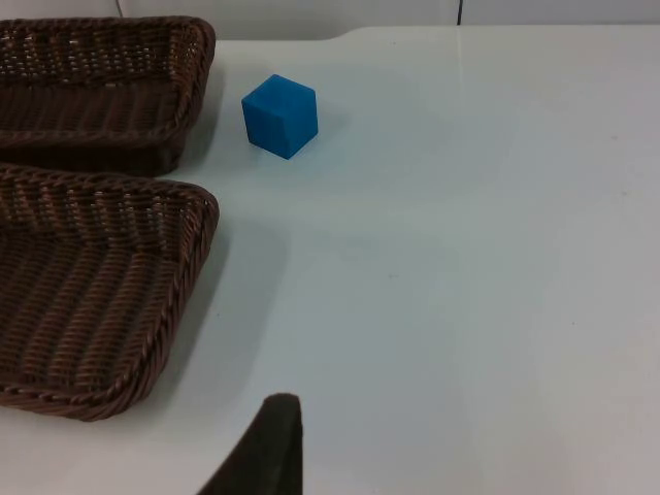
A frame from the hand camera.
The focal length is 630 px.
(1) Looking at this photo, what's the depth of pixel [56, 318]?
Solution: Roughly 46.6 centimeters
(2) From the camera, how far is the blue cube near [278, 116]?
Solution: Roughly 55.3 centimeters
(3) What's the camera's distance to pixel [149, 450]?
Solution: Roughly 40.8 centimeters
